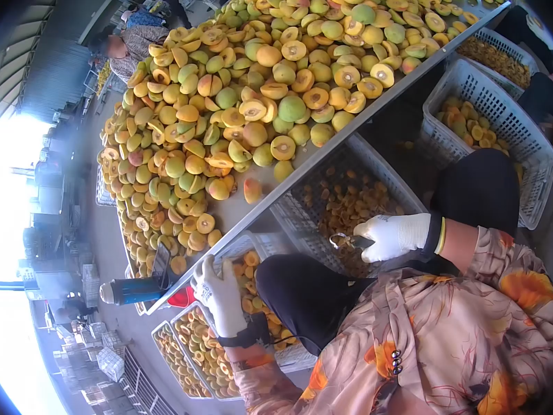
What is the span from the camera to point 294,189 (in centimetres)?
95.2

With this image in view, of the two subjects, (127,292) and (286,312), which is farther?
(127,292)

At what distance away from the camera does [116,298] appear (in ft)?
1.764

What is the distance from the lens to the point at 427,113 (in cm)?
45.1

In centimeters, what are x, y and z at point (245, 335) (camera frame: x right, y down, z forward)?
(-6.0, 24.5, 35.3)

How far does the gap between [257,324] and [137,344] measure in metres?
2.555

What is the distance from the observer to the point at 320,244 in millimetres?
752

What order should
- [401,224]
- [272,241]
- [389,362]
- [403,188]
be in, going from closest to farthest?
[389,362] < [401,224] < [403,188] < [272,241]

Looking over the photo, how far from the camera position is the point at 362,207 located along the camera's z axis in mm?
762

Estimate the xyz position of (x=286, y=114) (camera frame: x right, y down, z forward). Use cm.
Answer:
(2.3, -21.4, 45.8)

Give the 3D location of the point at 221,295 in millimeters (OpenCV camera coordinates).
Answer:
(-107, 170, 379)

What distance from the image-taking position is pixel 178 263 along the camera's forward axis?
66.7cm

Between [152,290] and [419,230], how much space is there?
0.798 meters

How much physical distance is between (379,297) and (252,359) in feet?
0.849

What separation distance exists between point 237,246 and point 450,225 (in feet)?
2.328

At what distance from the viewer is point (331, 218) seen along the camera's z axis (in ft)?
2.725

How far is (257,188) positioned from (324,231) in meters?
0.430

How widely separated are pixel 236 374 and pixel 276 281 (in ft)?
0.775

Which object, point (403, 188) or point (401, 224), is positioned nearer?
point (401, 224)

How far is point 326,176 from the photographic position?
867 mm

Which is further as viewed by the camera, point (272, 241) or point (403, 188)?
point (272, 241)

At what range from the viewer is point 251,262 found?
34.72 inches

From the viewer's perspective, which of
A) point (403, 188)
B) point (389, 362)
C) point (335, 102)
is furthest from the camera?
point (403, 188)
